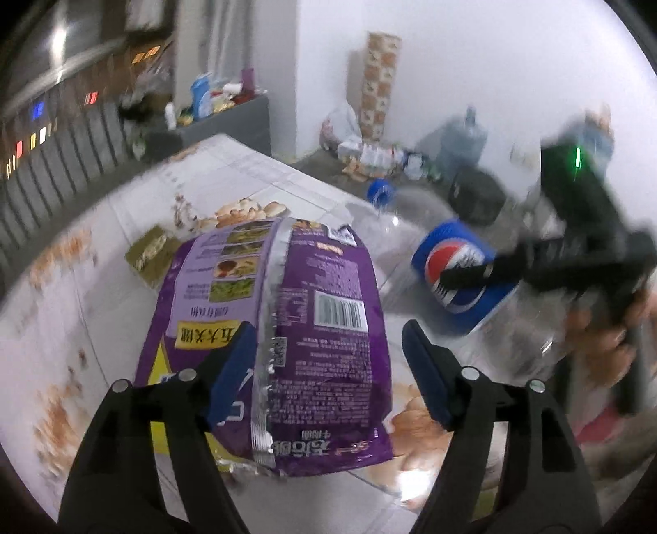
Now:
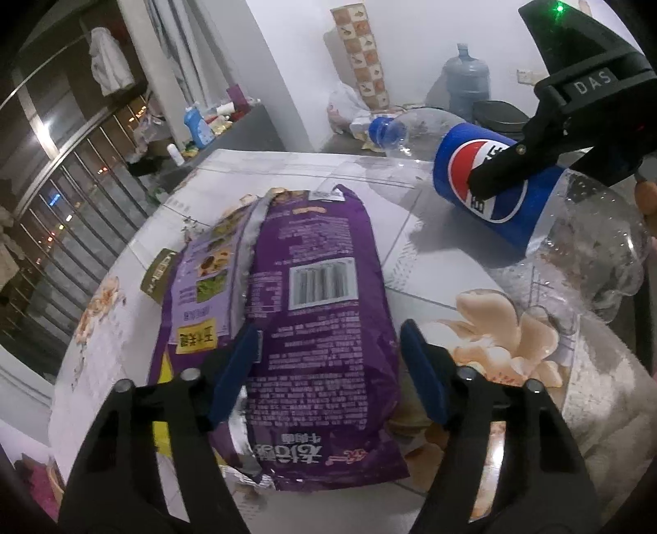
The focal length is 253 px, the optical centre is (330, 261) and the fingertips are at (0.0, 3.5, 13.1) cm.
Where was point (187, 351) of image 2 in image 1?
[188, 347]
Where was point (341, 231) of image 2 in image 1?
[353, 277]
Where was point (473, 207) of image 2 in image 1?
[437, 291]
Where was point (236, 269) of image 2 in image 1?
[264, 281]
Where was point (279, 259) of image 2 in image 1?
[305, 280]
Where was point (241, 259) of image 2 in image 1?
[270, 273]
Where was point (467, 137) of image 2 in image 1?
[451, 235]
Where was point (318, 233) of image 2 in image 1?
[337, 274]
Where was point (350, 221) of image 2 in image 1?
[360, 269]
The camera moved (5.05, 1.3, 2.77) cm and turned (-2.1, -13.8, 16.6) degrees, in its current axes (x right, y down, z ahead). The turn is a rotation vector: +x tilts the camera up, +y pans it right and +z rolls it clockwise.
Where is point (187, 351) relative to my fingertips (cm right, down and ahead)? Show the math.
In image 1: (188, 347)
Lens distortion: too large to triangulate
Depth by eye ≈ 12.0 cm
Right of the camera ≈ -8.1 cm
Down from the camera ≈ 5.1 cm
Offset = (right, down, depth) - fingertips = (-8.1, 5.1, 12.0) - (0.0, 3.5, 13.1) = (-8.1, 1.6, -1.1) cm
Between the fingers? no
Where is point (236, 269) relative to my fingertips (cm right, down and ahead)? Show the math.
In image 1: (264, 281)
Lens distortion: small
Without the rotation = (264, 281) rotated by (2.1, 13.8, -16.6) degrees = (332, 280)
Parallax in x = 332 - 236 = 96 px
Pixels from centre = 332 - 330 = 2 px
Depth = (focal length × move right - pixels from centre × move ahead) / parallax = (253 × 5.05 - 2 × 2.77) / 96 = (1277.65 - 5.54) / 96 = 1272.11 / 96 = 13.3 cm
Right of the camera ≈ -5.2 cm
Down from the camera ≈ 0.4 cm
Offset = (right, down, depth) - fingertips = (-5.2, 0.4, 13.3) - (0.0, 3.5, 13.1) = (-5.2, -3.1, 0.2) cm
Between the fingers? no
